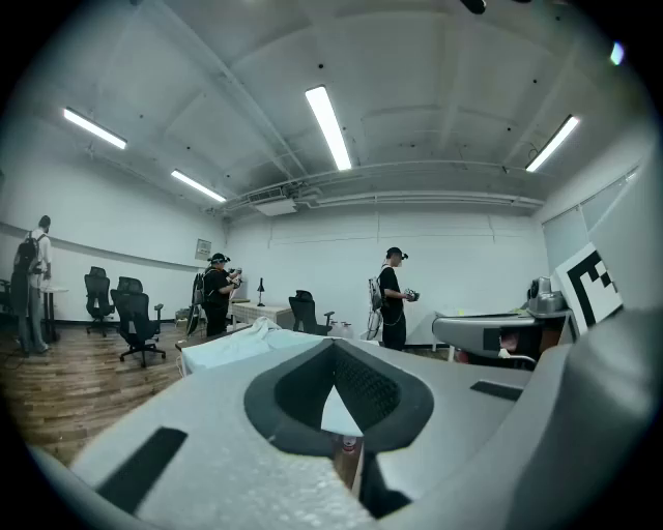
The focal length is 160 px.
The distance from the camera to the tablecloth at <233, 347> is 82 cm.
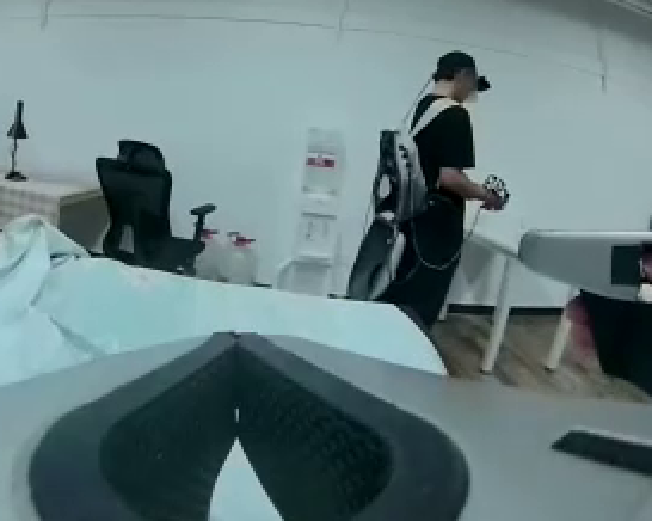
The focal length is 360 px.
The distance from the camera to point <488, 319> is 312 cm.
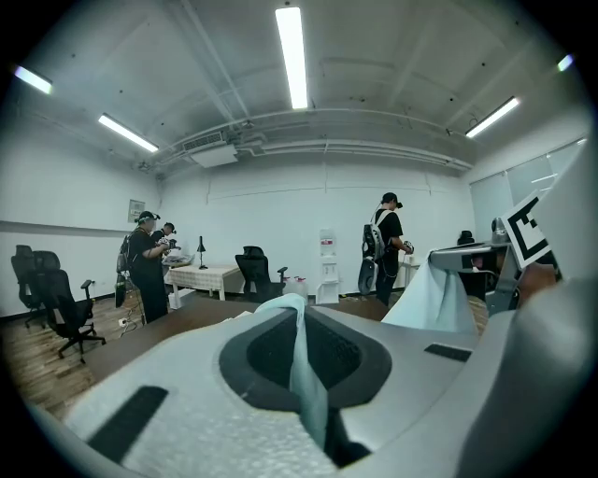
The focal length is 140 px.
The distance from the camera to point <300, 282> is 223 cm.
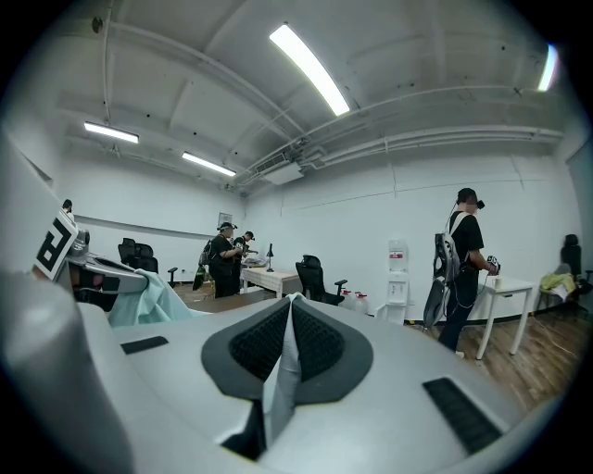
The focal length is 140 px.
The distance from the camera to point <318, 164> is 252 cm.
